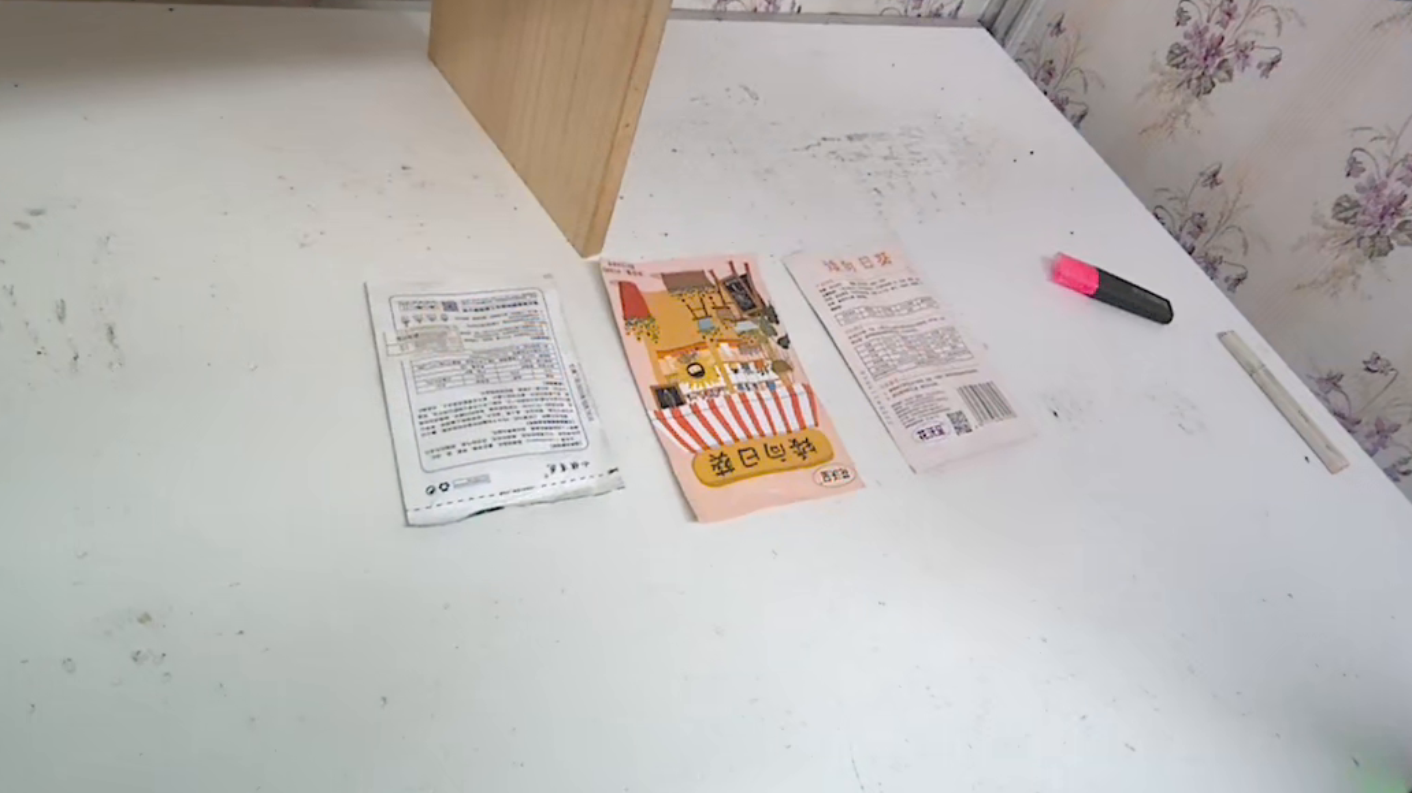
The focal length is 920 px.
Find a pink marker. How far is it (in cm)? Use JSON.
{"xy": [1073, 274], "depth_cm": 72.3}
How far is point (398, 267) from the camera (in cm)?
51.9
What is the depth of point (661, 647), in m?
0.432
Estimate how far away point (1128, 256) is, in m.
0.791
